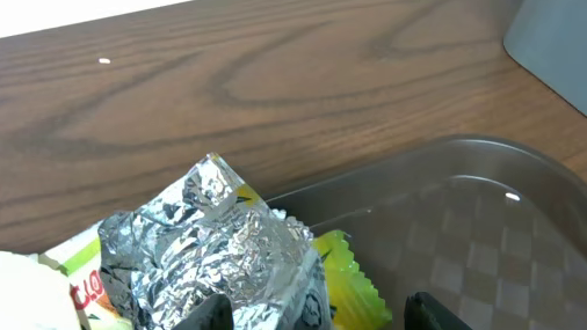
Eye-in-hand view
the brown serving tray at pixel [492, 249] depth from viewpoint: 15.0 cm
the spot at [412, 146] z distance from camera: 19.3 cm
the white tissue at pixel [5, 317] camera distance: 11.5 cm
